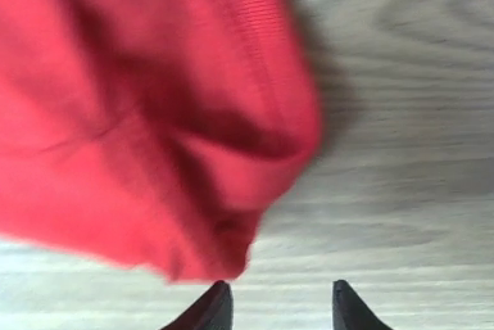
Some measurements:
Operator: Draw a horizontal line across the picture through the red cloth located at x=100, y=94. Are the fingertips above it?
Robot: No
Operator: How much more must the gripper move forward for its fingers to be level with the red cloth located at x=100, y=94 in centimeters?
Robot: Around 2.0 centimetres
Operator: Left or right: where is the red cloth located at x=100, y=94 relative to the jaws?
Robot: Left
